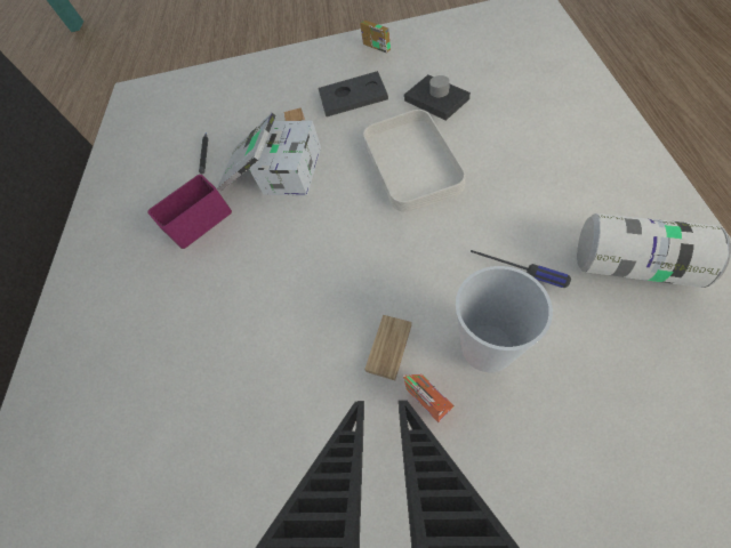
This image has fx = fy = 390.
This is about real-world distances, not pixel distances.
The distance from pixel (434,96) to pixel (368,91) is 11.5 cm.
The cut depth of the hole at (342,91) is 0.8 cm.
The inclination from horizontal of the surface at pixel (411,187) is 0 degrees.
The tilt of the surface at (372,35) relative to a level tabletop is 90 degrees.
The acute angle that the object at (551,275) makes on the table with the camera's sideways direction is 27 degrees.
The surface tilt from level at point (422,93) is 0 degrees.
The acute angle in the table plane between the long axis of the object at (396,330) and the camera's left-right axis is 71 degrees.
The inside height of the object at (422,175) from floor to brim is 1.9 cm.
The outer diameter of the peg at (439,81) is 3.1 cm.
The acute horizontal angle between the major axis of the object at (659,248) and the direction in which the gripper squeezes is 15 degrees.
